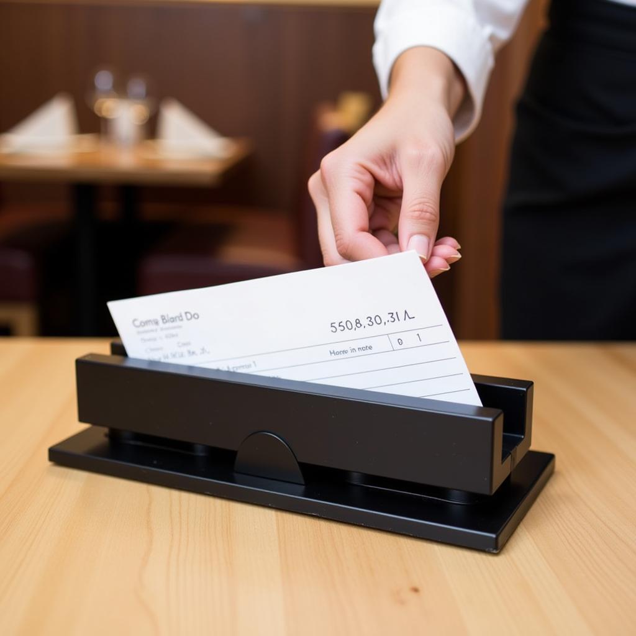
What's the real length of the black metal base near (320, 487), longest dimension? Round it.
Around 0.27 m long.
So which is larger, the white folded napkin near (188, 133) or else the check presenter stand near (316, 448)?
That would be the check presenter stand.
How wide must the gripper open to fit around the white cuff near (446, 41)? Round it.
Somewhere near 0.08 m.
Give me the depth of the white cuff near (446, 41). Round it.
I'd say 0.86 m.
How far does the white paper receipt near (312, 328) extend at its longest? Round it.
I make the white paper receipt near (312, 328) about 0.19 m.
